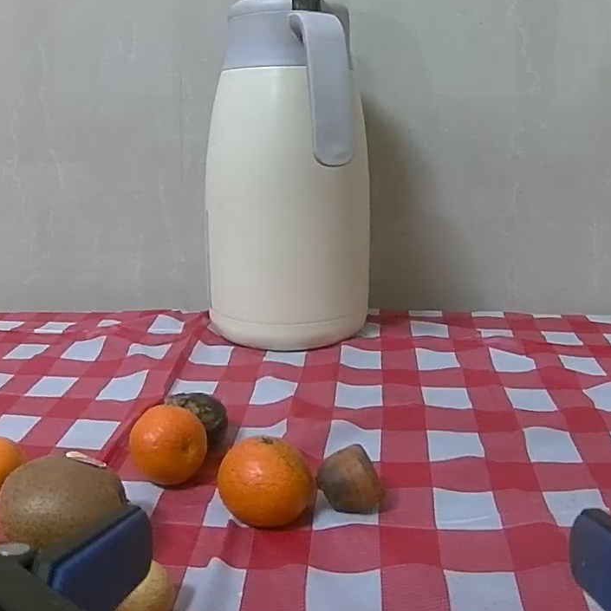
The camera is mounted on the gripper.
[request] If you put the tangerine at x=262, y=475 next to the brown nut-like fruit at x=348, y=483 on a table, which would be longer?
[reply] The tangerine.
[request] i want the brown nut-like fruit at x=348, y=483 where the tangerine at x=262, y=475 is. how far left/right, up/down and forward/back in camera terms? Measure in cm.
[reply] 4 cm left, 1 cm up, 1 cm back.
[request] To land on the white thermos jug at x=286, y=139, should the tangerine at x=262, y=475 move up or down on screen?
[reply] Up.
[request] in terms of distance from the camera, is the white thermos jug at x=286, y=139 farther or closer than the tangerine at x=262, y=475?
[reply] Farther.
